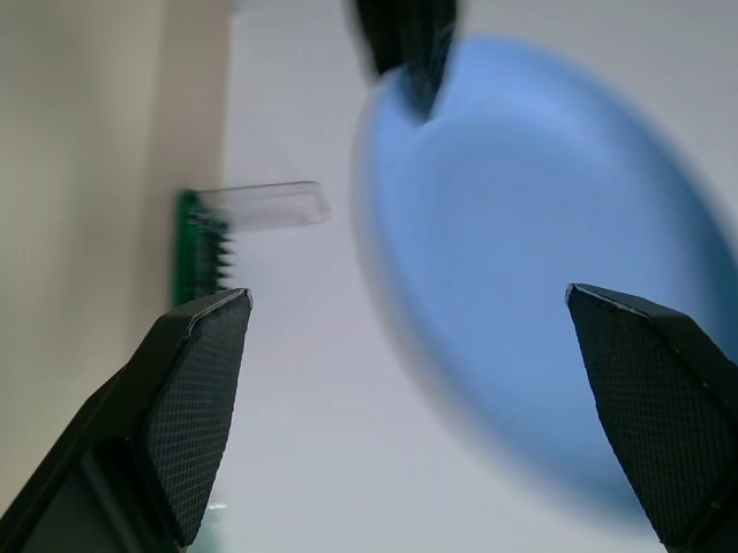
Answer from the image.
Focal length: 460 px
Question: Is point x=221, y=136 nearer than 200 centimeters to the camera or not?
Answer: yes

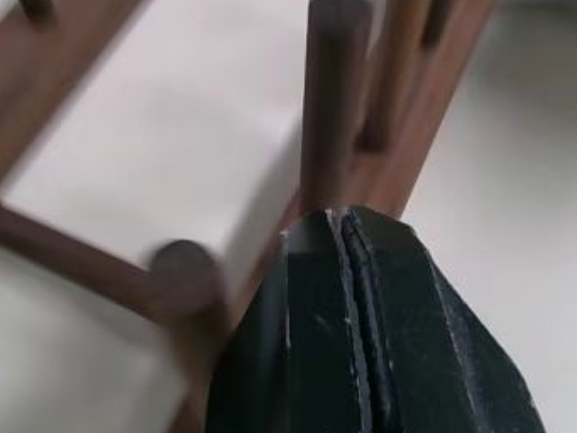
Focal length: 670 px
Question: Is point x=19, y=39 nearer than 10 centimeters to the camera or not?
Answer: no

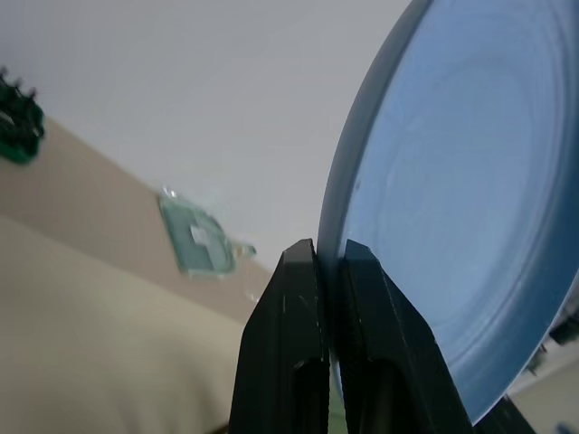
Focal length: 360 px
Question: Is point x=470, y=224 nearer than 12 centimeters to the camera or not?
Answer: no

